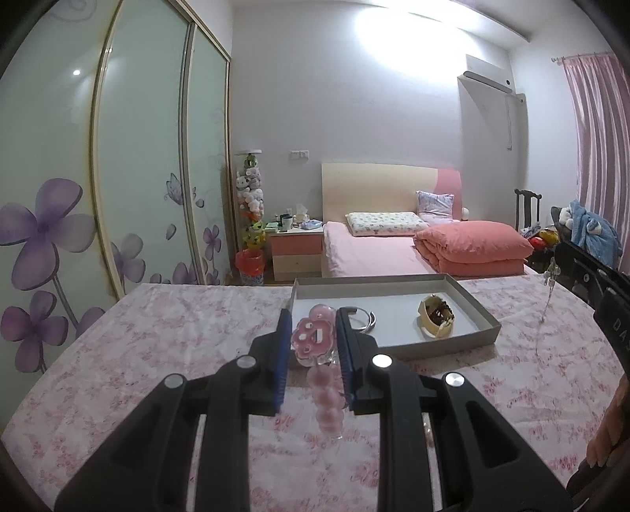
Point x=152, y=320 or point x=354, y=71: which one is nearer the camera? point x=152, y=320
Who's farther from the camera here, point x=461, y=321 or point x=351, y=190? point x=351, y=190
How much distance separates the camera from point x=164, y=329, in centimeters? about 34.8 cm
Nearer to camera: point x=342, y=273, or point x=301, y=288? point x=301, y=288
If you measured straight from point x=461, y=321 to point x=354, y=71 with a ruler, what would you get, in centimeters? about 241.2 cm
